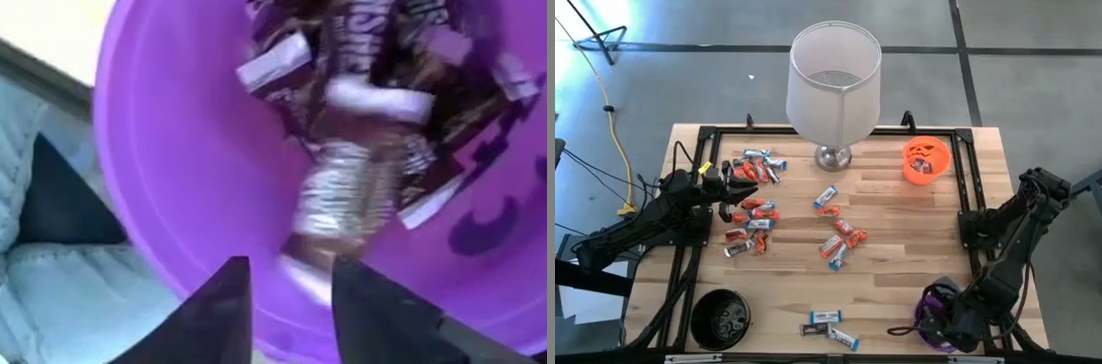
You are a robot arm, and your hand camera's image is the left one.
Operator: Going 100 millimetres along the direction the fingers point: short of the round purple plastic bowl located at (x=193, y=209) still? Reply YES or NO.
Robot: NO
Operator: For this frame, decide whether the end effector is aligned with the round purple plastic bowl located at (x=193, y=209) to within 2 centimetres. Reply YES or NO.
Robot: NO
